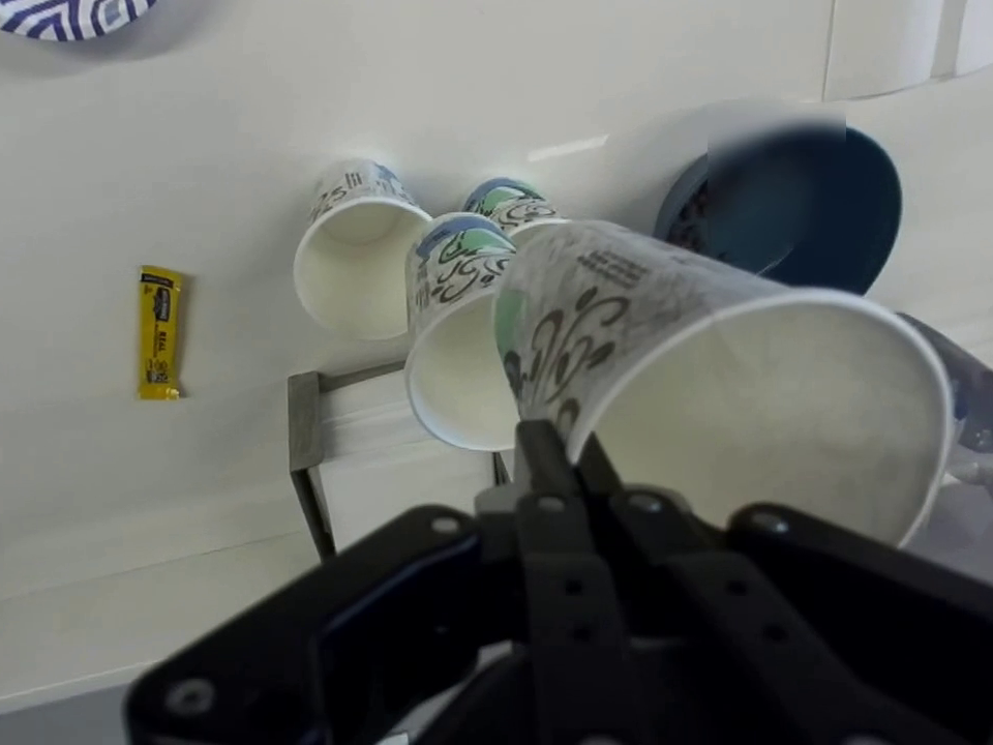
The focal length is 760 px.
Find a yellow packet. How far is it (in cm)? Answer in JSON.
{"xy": [161, 282], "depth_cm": 51.7}
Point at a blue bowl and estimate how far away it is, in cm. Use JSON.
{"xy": [782, 205], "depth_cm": 56.1}
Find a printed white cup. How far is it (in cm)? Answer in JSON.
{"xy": [460, 257], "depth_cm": 35.1}
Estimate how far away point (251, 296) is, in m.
0.540
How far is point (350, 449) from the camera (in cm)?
53.0
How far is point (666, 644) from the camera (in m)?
0.098
